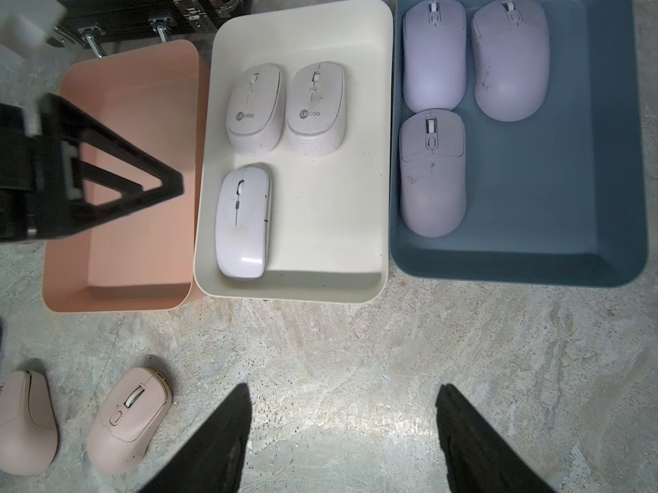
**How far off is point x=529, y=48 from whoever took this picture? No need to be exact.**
23 centimetres

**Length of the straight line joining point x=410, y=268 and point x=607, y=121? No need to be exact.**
20 centimetres

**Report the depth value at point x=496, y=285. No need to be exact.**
25 centimetres

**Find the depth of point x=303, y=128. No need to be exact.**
27 centimetres

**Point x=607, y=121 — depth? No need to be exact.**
23 centimetres

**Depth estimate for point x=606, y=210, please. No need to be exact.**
23 centimetres

